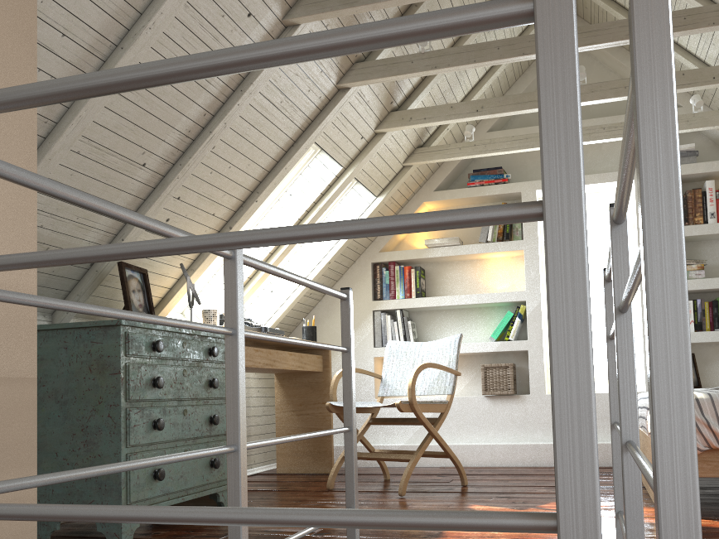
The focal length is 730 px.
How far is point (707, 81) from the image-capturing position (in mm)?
3475

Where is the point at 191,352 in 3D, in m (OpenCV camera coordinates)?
(-0.67, 0.33, 2.92)

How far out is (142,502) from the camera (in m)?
2.52

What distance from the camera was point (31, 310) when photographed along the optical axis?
178cm

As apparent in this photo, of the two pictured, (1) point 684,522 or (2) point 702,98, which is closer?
(1) point 684,522

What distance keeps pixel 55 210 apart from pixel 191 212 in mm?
705

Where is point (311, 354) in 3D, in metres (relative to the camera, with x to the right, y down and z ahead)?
(-0.29, 0.51, 4.34)

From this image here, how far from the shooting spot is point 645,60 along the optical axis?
63 centimetres

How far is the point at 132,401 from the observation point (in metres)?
2.53

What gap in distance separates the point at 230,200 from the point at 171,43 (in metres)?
1.00

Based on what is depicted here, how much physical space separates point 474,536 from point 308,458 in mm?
2257

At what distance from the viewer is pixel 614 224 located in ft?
4.48

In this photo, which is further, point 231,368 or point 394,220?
point 231,368

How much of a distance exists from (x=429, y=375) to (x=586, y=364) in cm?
333

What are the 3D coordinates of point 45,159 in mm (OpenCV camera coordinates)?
(-992, -344, 2384)

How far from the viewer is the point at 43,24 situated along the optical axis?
2113 millimetres

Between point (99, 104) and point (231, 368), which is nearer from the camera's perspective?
point (231, 368)

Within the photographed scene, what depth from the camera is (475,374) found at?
4.91m

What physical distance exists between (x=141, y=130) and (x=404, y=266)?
8.73ft

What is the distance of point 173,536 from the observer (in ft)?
8.23

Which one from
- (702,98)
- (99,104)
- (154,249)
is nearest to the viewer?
(154,249)

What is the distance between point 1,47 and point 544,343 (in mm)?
3735

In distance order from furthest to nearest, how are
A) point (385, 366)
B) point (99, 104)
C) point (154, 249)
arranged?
point (385, 366)
point (99, 104)
point (154, 249)
